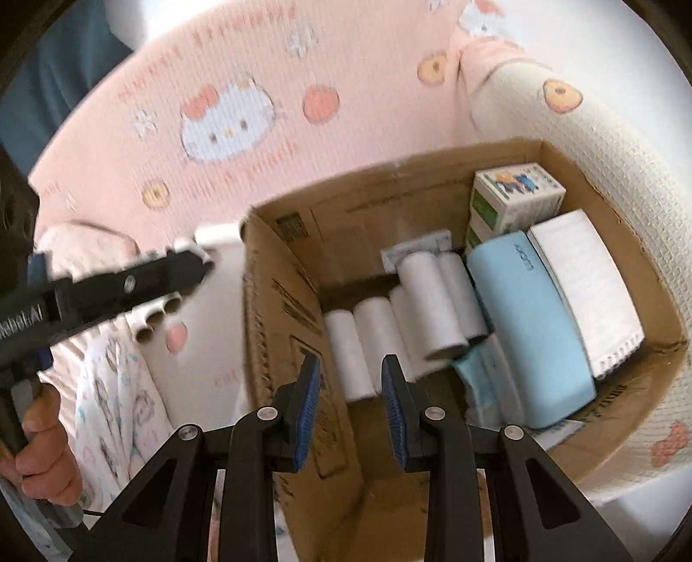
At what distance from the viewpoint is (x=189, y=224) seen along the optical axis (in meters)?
0.536

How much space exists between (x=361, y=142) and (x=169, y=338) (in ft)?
1.708

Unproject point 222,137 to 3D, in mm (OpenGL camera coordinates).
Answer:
(-257, 303, -457)

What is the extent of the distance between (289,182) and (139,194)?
36.6 cm

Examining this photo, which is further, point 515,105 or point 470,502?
point 515,105

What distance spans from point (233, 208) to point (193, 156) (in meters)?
0.151

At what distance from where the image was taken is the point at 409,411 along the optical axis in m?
0.076

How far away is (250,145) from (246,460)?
22.73 inches

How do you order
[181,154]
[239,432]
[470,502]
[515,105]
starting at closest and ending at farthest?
[470,502] → [239,432] → [515,105] → [181,154]

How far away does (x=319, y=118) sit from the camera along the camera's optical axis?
0.450 metres

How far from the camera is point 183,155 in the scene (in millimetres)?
436

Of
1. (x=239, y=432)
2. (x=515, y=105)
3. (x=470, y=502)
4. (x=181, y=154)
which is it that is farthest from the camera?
(x=181, y=154)

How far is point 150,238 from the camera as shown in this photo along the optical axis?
519 mm

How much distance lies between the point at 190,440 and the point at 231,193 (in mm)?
572

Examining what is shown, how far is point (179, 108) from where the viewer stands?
0.362m

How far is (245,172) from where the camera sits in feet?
1.728

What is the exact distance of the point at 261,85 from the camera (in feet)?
1.297

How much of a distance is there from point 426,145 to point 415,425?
0.489m

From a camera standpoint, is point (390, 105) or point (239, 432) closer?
point (239, 432)

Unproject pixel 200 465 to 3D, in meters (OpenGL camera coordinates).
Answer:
(-0.043, -0.053, -0.055)

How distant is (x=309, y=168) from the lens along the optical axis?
51.1 centimetres

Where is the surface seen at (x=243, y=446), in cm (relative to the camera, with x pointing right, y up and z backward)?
(-2.8, -4.5, -5.8)

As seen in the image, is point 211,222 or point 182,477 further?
point 211,222
